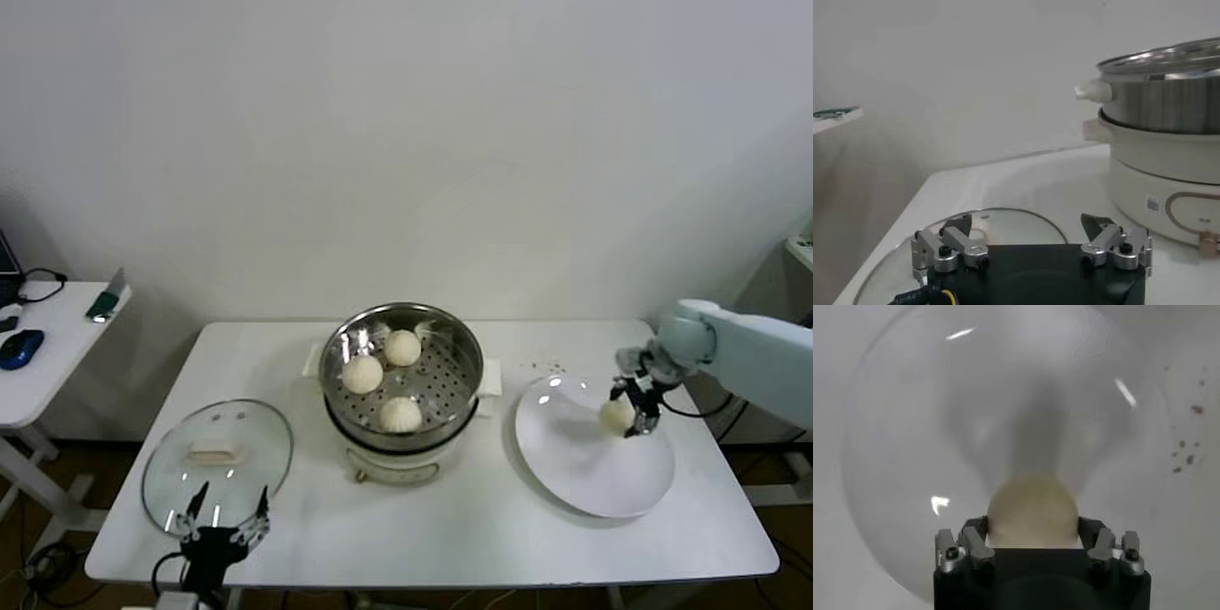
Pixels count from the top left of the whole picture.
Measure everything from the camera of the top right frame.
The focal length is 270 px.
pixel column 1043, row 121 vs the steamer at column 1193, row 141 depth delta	0.426 m.
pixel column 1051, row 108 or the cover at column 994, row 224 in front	The cover at column 994, row 224.
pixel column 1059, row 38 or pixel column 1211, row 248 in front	Pixel column 1211, row 248.
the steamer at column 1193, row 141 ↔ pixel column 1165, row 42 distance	0.462 m.
